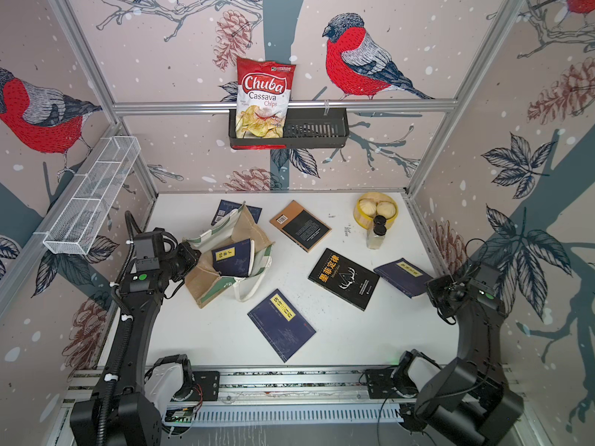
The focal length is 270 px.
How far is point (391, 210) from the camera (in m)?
1.072
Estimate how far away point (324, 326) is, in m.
0.862
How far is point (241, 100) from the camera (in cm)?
87.6
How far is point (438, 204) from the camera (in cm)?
109.3
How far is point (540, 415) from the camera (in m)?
0.703
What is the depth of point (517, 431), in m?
0.686
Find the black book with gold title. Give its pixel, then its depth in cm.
(356, 284), 92.5 cm
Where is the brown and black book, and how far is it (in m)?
(294, 220), 1.112 m
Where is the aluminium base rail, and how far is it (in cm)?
(325, 396), 73.2 cm
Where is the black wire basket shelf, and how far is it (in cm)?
(316, 128), 95.8 cm
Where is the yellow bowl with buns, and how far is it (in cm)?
(367, 206), 109.5 cm
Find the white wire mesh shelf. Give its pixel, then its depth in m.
(96, 182), 0.835 m
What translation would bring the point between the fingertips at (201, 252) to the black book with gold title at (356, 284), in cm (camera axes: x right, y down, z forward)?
50.1, 12.8, 11.8
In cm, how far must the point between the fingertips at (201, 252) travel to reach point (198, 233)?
6.3
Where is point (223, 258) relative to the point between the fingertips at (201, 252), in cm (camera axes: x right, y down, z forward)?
4.0, 4.4, 15.7
